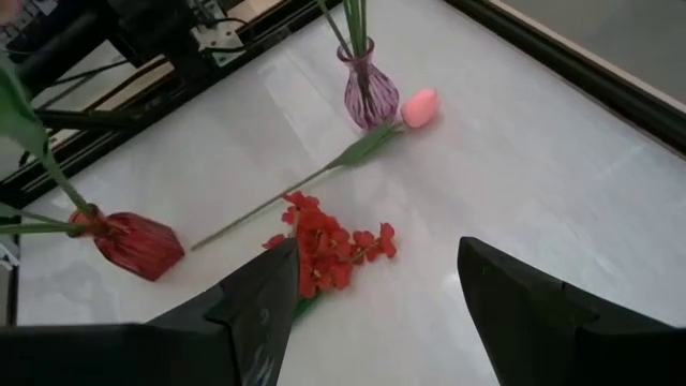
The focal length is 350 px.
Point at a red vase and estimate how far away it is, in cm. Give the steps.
Location: (136, 241)
Edges: (75, 212), (175, 262)
Apparent size = √((175 − 75)² + (262 − 212)²) = 112 px
Actual size ≈ 11.6 cm
Depth = focal length × actual size ÷ apparent size = 350 × 11.6 ÷ 112 = 36.2 cm
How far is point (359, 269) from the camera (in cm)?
35.5
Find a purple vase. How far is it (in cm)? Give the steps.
Location: (372, 97)
Edges: (345, 93), (384, 74)
Apparent size = √((384 − 345)² + (93 − 74)²) = 43 px
Actual size ≈ 4.7 cm
Depth = focal length × actual size ÷ apparent size = 350 × 4.7 ÷ 43 = 38.3 cm
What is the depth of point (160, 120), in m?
0.573
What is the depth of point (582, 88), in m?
0.383
